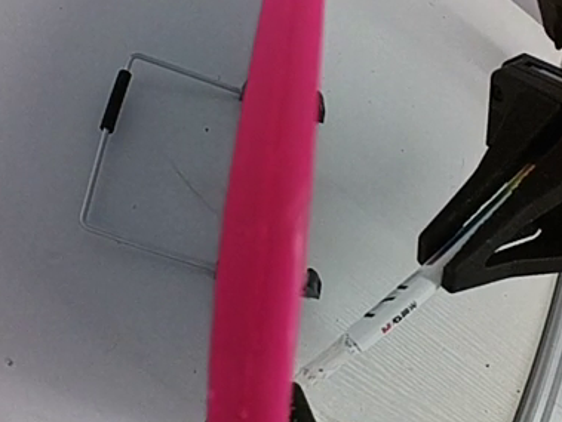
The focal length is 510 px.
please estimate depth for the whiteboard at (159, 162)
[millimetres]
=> Approximately 368 mm.
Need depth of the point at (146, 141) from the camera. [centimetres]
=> Roughly 37 cm.
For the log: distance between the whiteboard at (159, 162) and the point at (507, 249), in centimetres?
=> It comes to 26 cm.
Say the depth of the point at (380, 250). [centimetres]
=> Estimated at 40 cm.
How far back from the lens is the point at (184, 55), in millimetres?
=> 418 mm.
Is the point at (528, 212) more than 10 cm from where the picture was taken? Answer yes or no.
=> yes
